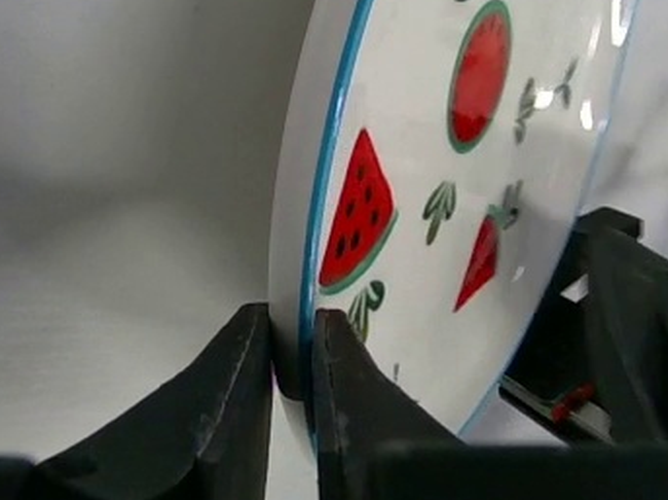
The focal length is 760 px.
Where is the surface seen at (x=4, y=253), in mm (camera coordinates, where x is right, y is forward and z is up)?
(-63, 144, -1)

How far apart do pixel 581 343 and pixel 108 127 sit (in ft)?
0.715

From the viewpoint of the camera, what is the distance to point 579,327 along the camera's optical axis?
306mm

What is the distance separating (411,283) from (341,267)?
0.153 feet

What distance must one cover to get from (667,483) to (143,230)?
5.74 inches

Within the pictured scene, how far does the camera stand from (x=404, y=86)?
7.00 inches

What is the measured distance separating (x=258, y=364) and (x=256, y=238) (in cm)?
8.3

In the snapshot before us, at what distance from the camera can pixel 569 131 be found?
0.274 m

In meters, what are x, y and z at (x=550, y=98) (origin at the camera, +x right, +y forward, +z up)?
(0.074, 0.259, 0.052)

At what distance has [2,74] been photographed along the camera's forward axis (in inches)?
4.91

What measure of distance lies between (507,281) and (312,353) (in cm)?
16.5

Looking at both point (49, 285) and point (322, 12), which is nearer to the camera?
point (322, 12)

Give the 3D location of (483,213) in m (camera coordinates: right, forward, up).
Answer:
(0.049, 0.250, 0.012)

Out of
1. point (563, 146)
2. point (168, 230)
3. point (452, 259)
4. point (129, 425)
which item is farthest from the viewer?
point (563, 146)

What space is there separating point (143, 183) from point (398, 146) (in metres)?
0.061

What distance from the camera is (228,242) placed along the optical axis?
19.0 cm

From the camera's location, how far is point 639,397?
238 millimetres

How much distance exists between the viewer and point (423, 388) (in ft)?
0.799

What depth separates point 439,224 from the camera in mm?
221

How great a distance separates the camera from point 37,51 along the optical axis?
0.417 ft

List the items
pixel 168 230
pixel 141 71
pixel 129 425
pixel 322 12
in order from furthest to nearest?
pixel 168 230 → pixel 141 71 → pixel 322 12 → pixel 129 425

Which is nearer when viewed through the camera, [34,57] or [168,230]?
[34,57]
